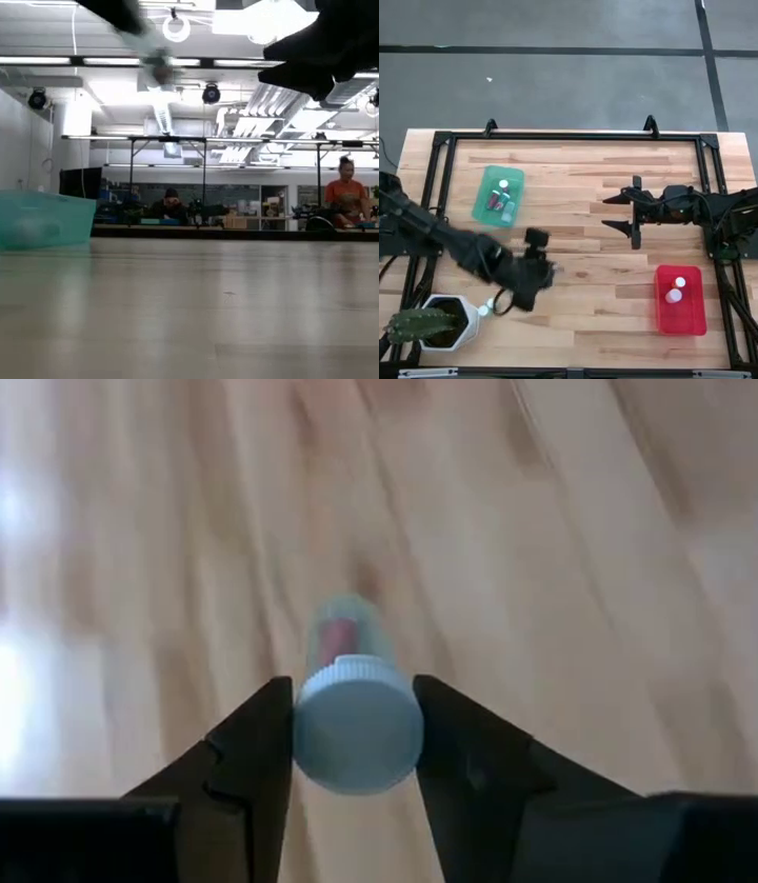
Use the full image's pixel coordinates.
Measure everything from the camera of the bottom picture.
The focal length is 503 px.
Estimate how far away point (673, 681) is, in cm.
23.6
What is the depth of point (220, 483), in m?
0.35
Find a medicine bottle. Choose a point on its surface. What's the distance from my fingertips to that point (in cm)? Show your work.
Where the fingertips would meet: pixel (357, 702), depth: about 11.0 cm
Medicine bottle: pixel (353, 712), depth: about 9.3 cm
Ahead = object depth - fingertip depth = 9.3 - 11.0 = -1.7 cm
Right of the fingertips: about -0.2 cm
Down from the fingertips: about -0.1 cm
Distance = sqrt(ahead^2 + right^2 + down^2) = sqrt((-1.7)^2 + (-0.2)^2 + (-0.1)^2) = 1.7 cm
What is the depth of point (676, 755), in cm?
22.9
